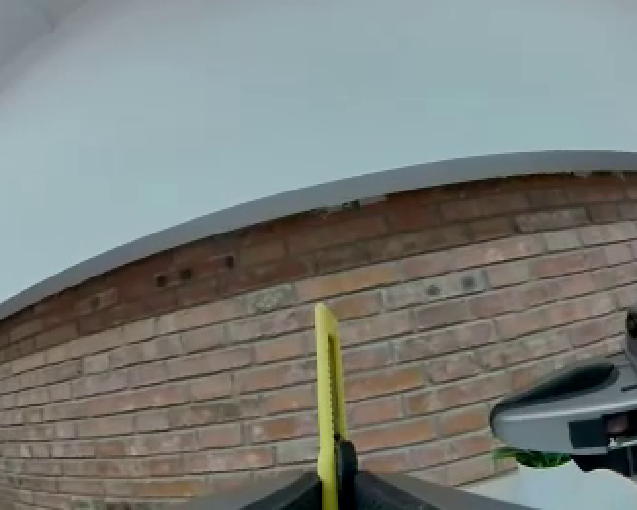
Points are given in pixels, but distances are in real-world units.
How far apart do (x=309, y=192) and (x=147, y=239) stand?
0.379 m

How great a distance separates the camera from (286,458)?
1.794 ft

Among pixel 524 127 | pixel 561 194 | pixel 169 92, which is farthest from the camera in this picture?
pixel 169 92

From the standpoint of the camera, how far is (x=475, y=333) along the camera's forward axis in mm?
591

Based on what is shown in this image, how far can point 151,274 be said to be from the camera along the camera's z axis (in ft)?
2.461

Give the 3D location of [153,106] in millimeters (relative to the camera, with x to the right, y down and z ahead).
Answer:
(-445, -425, 759)

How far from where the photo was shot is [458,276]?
2.100 feet

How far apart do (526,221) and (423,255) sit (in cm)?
29.6

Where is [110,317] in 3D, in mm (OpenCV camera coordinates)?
(-588, 148, 731)

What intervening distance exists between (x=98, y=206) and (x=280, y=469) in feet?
2.564

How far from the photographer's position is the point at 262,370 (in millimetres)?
624

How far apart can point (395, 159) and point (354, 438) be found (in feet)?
1.949

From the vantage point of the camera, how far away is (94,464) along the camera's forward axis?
0.595m

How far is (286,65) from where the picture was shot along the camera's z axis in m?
0.725

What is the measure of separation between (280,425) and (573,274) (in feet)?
2.655

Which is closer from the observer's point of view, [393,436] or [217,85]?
[393,436]

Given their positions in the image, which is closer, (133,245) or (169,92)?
(133,245)

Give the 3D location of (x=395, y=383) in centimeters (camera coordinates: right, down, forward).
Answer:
(16.7, 27.2, 57.5)

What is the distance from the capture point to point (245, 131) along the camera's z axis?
0.669m

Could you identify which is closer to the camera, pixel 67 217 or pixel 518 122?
pixel 518 122

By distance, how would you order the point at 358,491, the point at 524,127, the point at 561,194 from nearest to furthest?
1. the point at 358,491
2. the point at 524,127
3. the point at 561,194

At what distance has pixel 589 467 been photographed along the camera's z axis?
0.405 feet

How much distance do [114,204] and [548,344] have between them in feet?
3.571
